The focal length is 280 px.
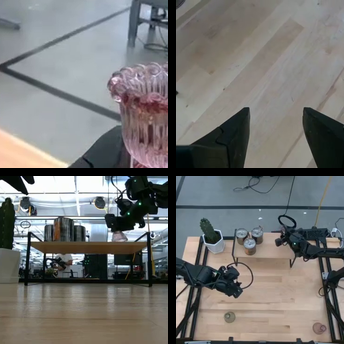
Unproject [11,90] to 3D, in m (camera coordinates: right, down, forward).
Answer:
(-0.498, 0.049, 2.112)

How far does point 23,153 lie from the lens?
21.5 centimetres

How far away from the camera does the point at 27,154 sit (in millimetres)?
214

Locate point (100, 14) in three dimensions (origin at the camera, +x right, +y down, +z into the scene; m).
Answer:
(0.219, -0.890, 3.592)

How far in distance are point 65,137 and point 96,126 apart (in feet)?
0.667

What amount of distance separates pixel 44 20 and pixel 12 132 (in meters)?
1.882

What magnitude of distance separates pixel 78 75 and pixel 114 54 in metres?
0.511

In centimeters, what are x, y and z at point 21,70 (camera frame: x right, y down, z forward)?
(-48.4, -10.2, 235.5)

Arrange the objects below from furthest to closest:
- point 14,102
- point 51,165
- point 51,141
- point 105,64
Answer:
point 105,64
point 14,102
point 51,141
point 51,165

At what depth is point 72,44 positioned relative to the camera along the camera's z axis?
2.793 metres

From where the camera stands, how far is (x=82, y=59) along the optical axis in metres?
2.536

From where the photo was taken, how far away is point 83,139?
5.480ft

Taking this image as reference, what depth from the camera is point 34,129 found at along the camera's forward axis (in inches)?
68.66

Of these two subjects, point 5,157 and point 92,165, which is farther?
point 5,157

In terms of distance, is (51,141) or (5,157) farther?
(51,141)

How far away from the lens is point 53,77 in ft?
7.442

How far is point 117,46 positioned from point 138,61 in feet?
1.202

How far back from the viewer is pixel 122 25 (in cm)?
328.5

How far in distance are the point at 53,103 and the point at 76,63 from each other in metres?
0.602

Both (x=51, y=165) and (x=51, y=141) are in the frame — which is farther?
(x=51, y=141)

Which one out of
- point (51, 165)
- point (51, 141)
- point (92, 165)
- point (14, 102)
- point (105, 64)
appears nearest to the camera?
point (92, 165)

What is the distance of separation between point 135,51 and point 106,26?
691 millimetres

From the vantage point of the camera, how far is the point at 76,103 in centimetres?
197.8
